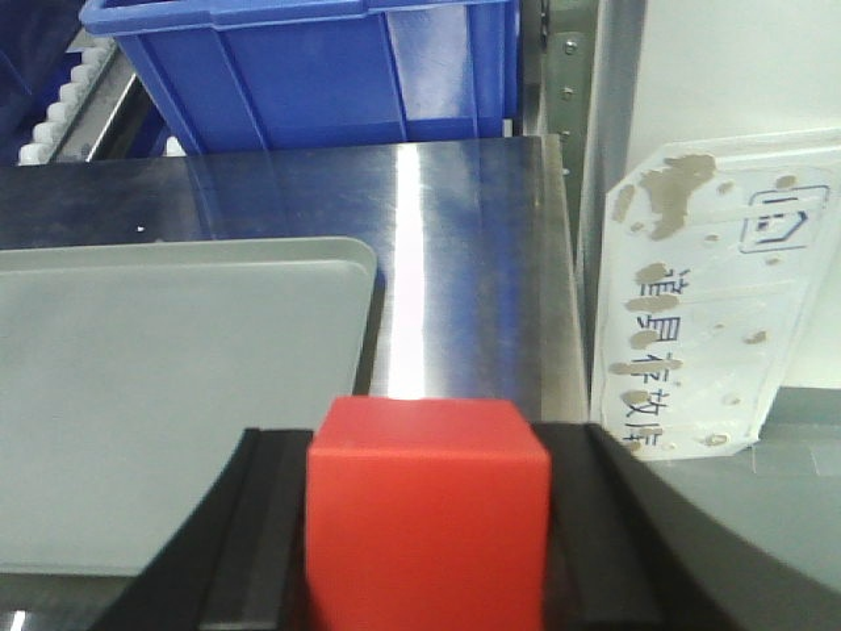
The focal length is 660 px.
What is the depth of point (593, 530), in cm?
8.5
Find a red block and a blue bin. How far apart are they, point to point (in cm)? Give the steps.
Red block: pixel (427, 492), depth ≈ 8.7 cm
Blue bin: pixel (241, 75), depth ≈ 54.3 cm
Difference in the image plane ≈ 25.1 cm
Depth difference = 54.3 - 8.7 = 45.6 cm
Distance = √(difference in the image plane² + depth difference²) = √(25.1² + 45.6²) = 52.1 cm
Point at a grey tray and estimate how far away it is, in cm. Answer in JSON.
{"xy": [145, 351], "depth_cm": 42.5}
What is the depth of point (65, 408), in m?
0.40
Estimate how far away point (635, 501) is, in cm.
8.6
